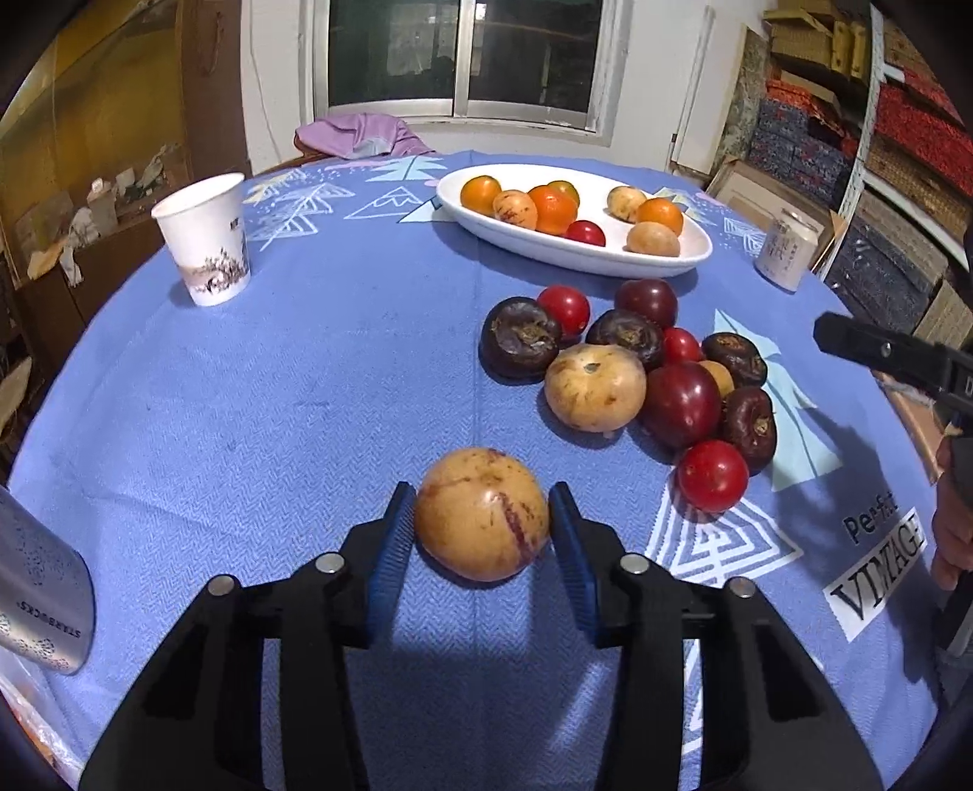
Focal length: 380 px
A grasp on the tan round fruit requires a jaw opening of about 4.3 cm.
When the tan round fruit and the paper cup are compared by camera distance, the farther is the paper cup.
